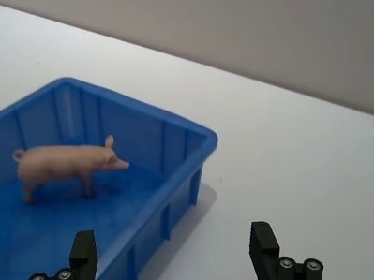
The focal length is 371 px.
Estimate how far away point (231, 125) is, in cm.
43.5
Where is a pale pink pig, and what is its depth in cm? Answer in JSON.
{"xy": [66, 170], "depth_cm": 31.7}
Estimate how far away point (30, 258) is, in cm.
28.6
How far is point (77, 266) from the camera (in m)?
0.16
